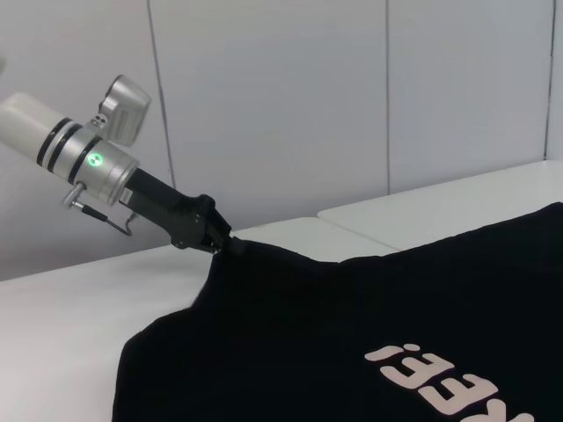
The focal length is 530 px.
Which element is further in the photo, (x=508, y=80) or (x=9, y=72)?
(x=508, y=80)

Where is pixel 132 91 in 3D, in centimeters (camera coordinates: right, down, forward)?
(-16.9, -13.2, 58.6)

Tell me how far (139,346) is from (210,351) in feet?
0.228

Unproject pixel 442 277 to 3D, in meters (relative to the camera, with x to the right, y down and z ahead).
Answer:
(0.175, 0.073, 0.602)

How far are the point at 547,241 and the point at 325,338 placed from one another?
368 mm

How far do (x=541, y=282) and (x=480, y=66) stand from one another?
1.868 feet

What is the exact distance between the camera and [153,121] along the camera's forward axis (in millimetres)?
806

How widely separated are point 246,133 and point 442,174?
1.349 ft

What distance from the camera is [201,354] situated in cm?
46.9

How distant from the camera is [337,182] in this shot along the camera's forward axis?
0.954 m

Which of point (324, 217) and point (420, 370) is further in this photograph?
point (324, 217)

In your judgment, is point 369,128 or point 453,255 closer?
point 453,255

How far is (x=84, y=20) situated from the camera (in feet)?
2.430

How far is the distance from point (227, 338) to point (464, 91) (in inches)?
28.93

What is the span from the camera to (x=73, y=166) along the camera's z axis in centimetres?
56.2

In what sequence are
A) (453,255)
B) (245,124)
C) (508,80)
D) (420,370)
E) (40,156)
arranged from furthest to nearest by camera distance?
(508,80) > (245,124) > (453,255) > (40,156) > (420,370)

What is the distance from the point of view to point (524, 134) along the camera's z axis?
1.096 metres

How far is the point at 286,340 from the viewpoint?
48.3 centimetres

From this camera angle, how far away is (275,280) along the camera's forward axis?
0.604 m

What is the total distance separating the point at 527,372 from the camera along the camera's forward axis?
41.6 centimetres

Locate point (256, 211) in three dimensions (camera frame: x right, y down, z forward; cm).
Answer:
(-5.2, -0.2, 90.4)

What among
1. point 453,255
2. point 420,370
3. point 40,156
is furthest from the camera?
point 453,255

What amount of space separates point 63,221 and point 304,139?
0.402 metres
